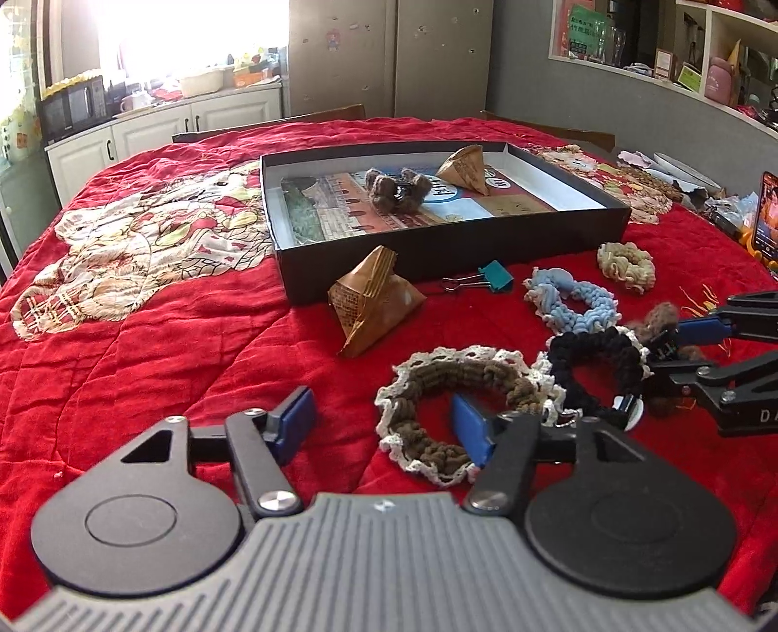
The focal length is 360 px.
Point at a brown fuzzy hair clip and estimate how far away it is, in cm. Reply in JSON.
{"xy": [397, 187], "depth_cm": 29.8}
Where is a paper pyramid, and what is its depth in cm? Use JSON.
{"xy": [465, 170], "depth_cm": 35.3}
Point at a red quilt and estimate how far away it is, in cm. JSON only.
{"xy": [146, 341], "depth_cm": 19.0}
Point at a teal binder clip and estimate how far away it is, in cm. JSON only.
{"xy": [494, 277], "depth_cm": 24.1}
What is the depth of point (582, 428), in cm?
8.7
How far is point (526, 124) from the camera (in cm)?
86.8
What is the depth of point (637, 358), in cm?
15.2
